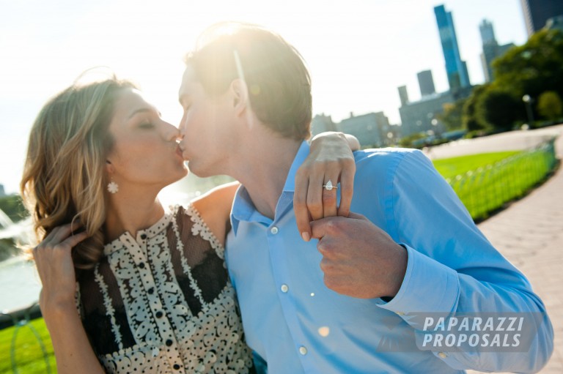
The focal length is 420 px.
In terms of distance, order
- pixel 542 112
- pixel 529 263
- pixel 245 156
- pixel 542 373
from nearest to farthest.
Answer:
pixel 245 156, pixel 542 373, pixel 529 263, pixel 542 112

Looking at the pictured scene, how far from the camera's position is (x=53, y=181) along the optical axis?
2.65m

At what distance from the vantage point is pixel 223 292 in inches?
97.0

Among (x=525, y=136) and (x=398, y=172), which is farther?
(x=525, y=136)

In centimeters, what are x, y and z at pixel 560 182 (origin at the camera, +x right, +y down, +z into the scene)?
(848, -13, 1270)

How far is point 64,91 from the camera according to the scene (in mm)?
2682

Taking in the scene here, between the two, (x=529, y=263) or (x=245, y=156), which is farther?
(x=529, y=263)

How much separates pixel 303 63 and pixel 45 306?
189 centimetres

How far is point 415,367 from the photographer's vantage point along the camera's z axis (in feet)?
5.63

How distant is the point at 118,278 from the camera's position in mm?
2484

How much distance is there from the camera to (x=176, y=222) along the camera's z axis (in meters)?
2.76

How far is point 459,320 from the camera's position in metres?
1.42

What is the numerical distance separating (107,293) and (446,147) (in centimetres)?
5571

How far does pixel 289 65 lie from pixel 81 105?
53.1 inches

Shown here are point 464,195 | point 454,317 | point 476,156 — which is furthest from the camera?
point 476,156

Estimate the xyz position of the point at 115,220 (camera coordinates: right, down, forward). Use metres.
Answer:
(-1.11, 0.23, 2.80)

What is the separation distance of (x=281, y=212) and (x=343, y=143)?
1.47ft

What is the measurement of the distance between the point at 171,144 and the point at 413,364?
6.06 ft

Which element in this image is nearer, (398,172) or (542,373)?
(398,172)

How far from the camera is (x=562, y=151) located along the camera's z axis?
66.3 ft

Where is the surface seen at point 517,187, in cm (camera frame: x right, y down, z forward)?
(694, 2, 1227)

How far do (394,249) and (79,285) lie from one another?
1.98 metres

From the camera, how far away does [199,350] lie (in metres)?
2.29
